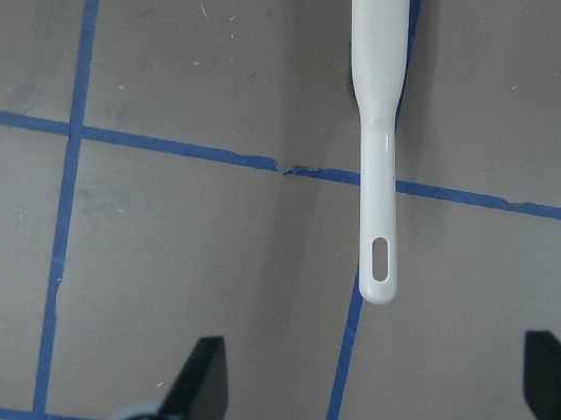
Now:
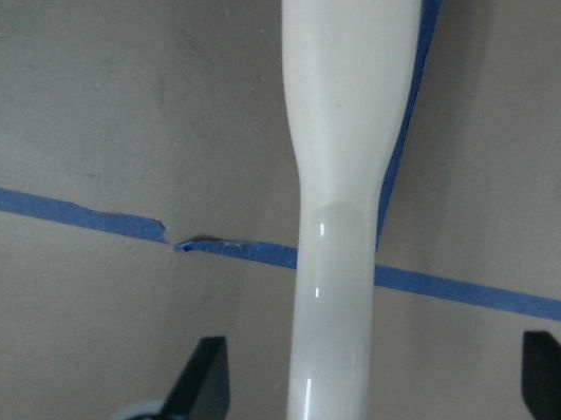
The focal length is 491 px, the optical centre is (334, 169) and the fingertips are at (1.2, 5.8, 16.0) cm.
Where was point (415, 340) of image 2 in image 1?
[411, 223]
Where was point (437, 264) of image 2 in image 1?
[420, 177]
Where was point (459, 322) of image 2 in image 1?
[433, 210]
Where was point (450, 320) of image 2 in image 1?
[429, 209]
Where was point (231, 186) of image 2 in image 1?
[313, 136]
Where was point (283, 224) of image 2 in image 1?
[339, 158]
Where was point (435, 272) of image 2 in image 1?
[419, 182]
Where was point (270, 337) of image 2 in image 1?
[332, 226]
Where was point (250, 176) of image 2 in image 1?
[322, 133]
